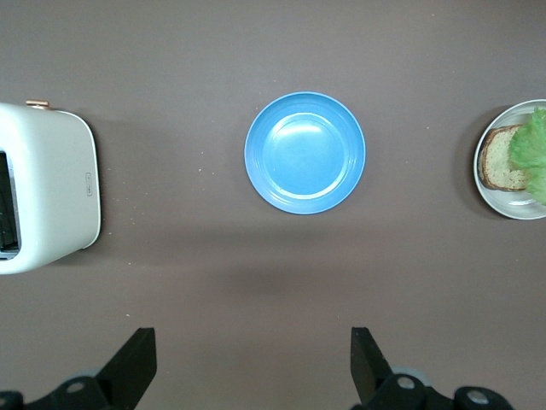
Is the right half of the image free of the white toaster?
a: no
b: yes
b
Which half of the picture (left or right) would you mask so that the white toaster disappears?
a: right
b: left
b
